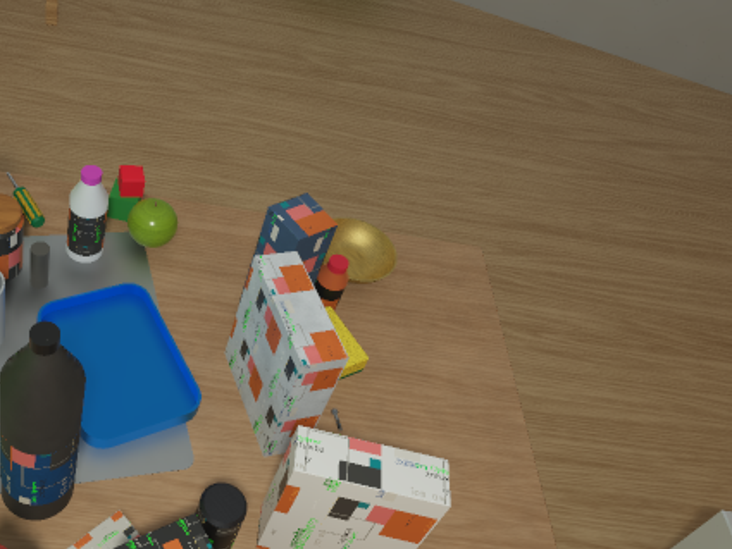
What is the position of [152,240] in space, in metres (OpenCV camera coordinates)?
(-0.328, -0.052, 1.257)

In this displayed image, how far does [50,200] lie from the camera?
51.10 inches

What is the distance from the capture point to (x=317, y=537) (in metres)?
1.000

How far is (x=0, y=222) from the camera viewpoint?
3.552 ft

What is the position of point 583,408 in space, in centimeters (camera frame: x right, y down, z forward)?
(58.3, 36.7, 246.1)

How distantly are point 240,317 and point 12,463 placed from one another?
36.8 centimetres

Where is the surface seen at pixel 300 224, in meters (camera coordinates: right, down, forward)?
(-0.089, -0.067, 1.125)

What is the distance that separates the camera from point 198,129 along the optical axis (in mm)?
2776

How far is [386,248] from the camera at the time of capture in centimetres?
142.0

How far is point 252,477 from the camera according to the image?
1.092 m

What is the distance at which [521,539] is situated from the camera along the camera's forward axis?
1164mm

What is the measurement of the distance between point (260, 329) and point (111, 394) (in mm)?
229

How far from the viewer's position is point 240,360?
3.779 feet

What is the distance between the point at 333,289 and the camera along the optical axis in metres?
1.275
